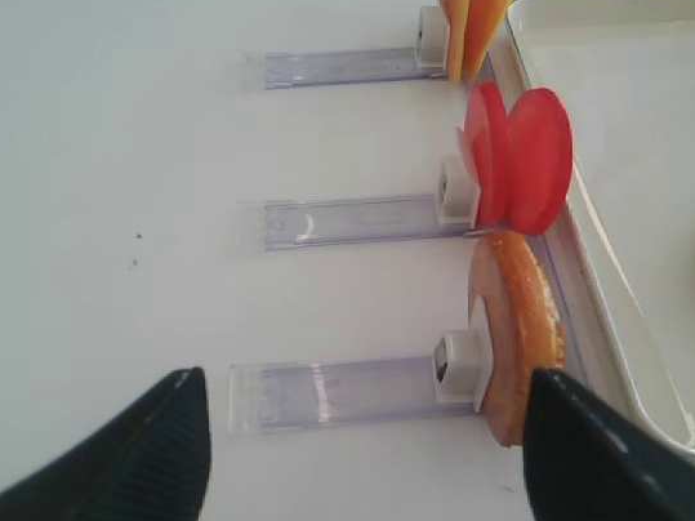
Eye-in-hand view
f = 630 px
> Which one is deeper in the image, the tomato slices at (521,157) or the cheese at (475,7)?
the cheese
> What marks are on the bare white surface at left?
A few tiny dark specks
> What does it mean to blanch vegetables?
Boil briefly, then cool in ice water
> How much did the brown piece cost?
The photo can't tell me its price.
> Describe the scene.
Toy-like food pieces stand on edge in a row on a white surface, including orange pieces, red rounds and a brown bun-like piece. Each group sits at the end of a clear strip with a small white block, beside a pale tray on the right. Two dark gripper fingers show at the bottom.
